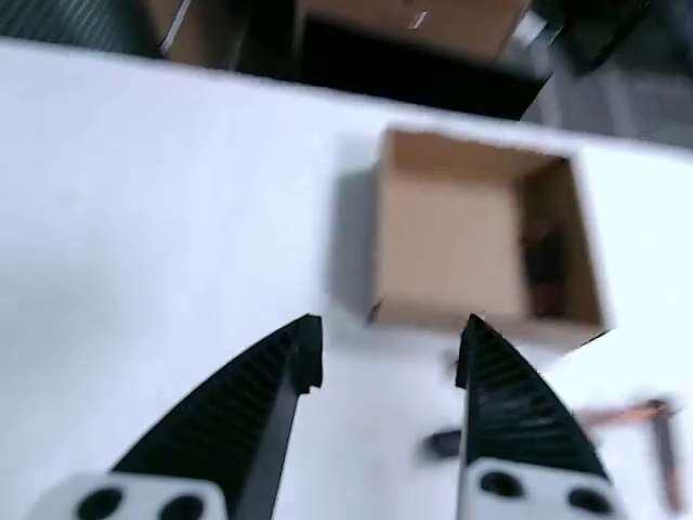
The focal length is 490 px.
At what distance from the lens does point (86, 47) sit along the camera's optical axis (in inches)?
35.64

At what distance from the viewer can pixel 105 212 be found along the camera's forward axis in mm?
344

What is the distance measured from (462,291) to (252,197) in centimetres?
17.1

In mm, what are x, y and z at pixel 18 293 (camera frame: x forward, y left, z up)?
(312, 203, -25)

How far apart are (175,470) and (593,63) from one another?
1755 mm

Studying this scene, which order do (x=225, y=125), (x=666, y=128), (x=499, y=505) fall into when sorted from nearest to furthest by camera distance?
(x=499, y=505)
(x=225, y=125)
(x=666, y=128)

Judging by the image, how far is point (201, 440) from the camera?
0.289 feet

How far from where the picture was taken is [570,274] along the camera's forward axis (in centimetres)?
33.9

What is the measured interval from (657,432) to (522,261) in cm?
14.7

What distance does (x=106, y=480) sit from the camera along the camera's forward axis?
76mm

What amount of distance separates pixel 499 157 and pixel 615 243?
124 mm

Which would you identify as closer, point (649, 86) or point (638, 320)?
point (638, 320)

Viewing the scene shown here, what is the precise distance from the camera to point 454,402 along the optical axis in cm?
32.4

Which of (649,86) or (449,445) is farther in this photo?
(649,86)

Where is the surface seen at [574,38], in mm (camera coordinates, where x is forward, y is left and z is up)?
(1549, -742, 678)

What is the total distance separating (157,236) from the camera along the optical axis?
0.343 m

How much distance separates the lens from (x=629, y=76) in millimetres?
1529

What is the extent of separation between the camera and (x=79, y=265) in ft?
1.068

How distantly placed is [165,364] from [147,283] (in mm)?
57

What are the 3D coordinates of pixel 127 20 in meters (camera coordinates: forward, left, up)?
(0.967, 0.415, 0.459)

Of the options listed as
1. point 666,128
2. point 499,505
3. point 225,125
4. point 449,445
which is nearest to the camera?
point 499,505

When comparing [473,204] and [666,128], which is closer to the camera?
[473,204]

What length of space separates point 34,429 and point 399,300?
22.6cm
